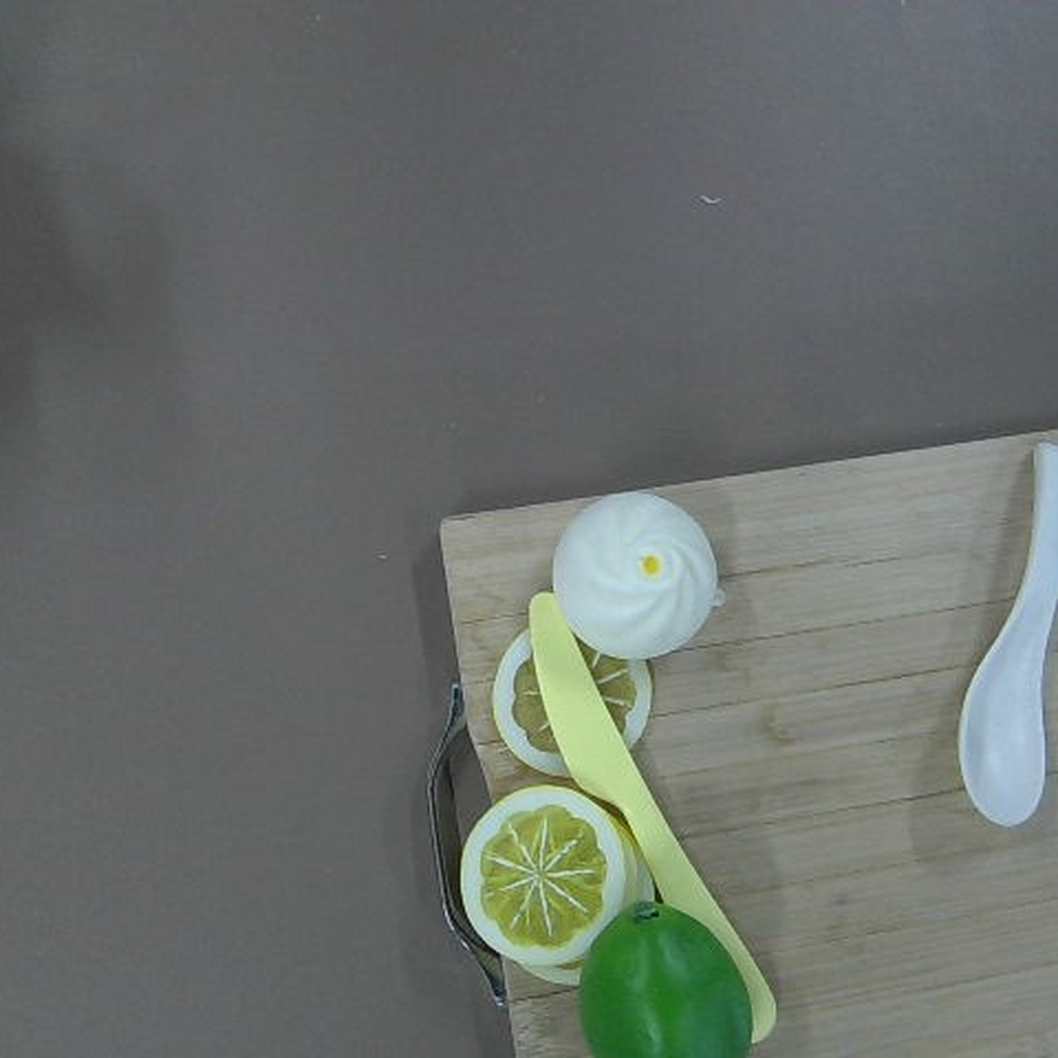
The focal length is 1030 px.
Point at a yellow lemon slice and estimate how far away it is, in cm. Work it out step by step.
Location: (545, 876)
Edge pixels: (487, 941), (598, 804)
Size in pixels = sqrt((598 - 487)^2 + (941 - 804)^2) = 176 px
Actual size ≈ 5.8 cm
Depth = focal length * actual size / size in pixels = 1030 * 5.8 / 176 = 33.9 cm
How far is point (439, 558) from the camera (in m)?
0.394
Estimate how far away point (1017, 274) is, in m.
0.434
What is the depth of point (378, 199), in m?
0.415
